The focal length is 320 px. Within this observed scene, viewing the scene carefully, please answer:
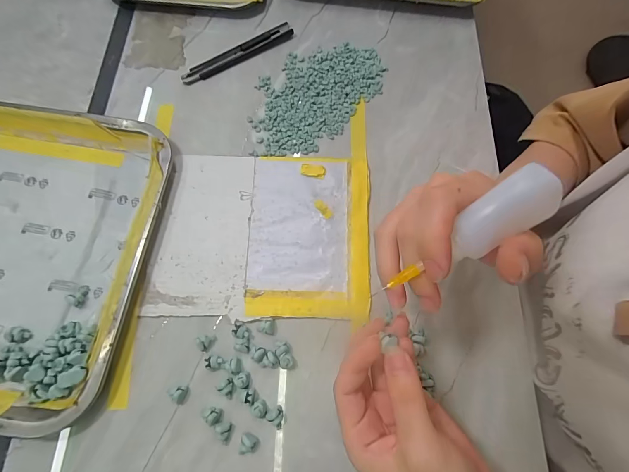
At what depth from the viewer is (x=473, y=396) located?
0.892 feet

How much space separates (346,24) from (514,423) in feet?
1.482

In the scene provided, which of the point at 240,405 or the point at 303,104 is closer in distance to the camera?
the point at 240,405

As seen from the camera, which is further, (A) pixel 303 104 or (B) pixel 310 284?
(A) pixel 303 104

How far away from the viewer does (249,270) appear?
0.933 feet

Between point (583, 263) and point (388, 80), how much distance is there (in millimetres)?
256

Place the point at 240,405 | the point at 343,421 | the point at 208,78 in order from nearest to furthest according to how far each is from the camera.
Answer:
1. the point at 343,421
2. the point at 240,405
3. the point at 208,78

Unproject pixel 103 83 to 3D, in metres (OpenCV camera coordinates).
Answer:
(-0.231, -0.166, 0.355)

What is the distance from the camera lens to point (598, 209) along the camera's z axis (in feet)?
0.855

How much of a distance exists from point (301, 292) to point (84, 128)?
0.262 meters

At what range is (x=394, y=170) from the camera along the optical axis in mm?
325

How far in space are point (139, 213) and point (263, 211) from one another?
10.8cm

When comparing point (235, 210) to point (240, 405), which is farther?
point (235, 210)

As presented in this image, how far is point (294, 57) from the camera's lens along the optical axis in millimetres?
367

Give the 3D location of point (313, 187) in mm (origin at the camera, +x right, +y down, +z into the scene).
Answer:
(-1, -46, 310)

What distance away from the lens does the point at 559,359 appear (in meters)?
0.239

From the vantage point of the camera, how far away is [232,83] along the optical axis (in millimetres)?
355

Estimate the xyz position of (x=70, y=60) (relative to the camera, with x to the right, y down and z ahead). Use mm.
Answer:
(-273, -196, 363)

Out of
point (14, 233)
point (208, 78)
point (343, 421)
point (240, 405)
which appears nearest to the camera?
point (343, 421)

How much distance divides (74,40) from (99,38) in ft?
0.095

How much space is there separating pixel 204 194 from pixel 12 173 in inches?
7.25

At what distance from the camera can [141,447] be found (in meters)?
0.246

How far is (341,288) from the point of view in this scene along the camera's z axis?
0.281 m
